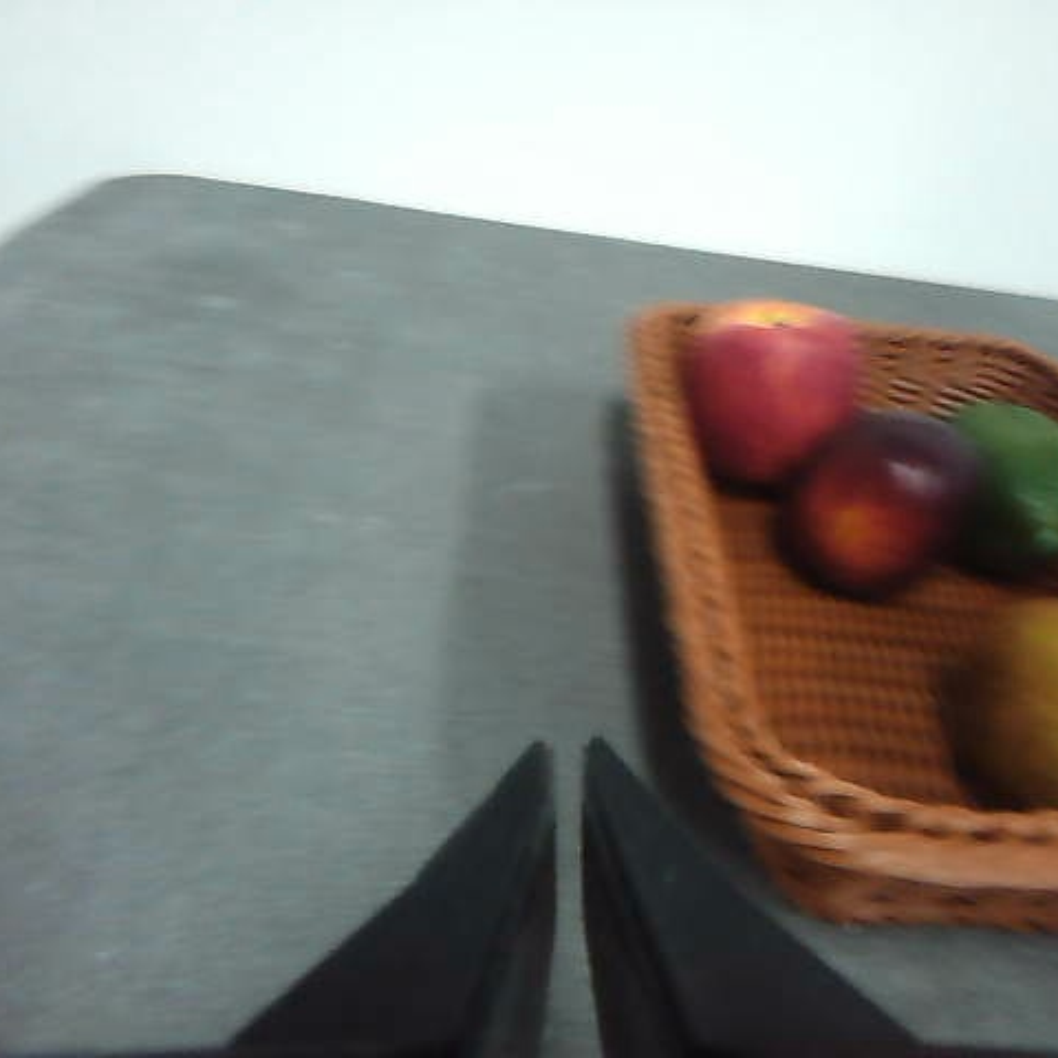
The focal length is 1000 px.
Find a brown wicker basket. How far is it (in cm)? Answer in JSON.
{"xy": [810, 688], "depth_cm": 30.8}
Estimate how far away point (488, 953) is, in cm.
7.8
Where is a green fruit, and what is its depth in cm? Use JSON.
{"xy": [1034, 497], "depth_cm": 34.6}
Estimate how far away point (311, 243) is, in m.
0.60
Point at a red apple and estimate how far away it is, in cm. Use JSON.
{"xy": [770, 391], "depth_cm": 36.5}
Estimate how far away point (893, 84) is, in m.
0.65
